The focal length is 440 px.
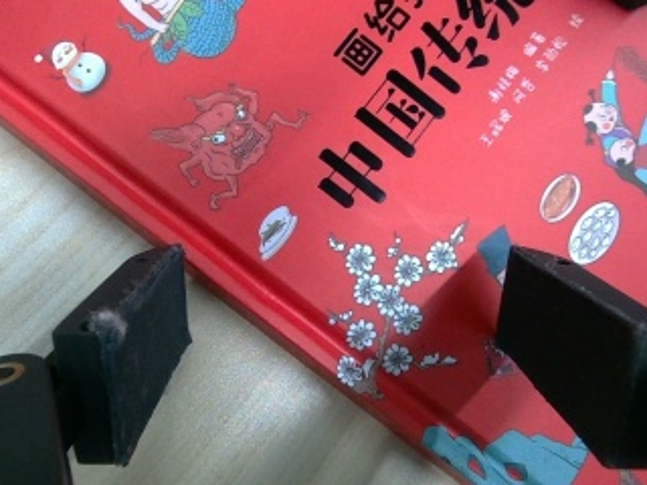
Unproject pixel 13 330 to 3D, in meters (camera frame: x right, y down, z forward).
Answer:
(-0.068, 0.019, 0.092)

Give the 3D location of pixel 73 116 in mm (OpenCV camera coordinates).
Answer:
(-53, -27, 90)

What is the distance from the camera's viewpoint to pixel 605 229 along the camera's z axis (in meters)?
0.11

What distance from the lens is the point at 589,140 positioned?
0.11 meters

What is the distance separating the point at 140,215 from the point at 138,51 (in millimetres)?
36

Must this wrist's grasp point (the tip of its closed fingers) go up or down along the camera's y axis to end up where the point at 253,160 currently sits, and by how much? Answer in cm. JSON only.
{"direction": "up", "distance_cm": 2.5}

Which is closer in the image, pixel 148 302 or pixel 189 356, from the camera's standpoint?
pixel 148 302

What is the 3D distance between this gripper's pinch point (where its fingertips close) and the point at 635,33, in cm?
9.8

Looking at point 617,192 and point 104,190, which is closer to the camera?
point 104,190

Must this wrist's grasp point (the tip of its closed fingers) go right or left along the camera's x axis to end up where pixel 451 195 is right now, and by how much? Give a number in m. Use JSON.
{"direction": "right", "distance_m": 0.024}

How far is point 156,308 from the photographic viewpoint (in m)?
0.07

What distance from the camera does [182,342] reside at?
8.5 cm

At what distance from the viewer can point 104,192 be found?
0.09 m

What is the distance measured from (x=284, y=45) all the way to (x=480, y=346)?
8.0 cm

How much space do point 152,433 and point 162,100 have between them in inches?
2.86

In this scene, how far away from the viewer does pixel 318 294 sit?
94 millimetres

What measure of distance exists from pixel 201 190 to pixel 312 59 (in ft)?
0.13

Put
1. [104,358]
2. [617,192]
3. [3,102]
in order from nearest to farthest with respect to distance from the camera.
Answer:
[104,358]
[3,102]
[617,192]

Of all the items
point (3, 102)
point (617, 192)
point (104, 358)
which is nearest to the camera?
point (104, 358)

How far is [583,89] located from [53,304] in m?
0.14

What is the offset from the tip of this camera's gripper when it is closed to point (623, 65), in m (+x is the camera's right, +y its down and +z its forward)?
(0.072, -0.053, 0.001)

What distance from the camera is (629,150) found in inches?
4.43

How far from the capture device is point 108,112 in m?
0.09

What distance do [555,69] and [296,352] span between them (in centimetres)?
9.4

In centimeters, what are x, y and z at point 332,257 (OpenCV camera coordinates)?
(0.2, 0.3, 9.5)

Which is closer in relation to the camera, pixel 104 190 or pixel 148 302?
pixel 148 302

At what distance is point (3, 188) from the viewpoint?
0.10 meters
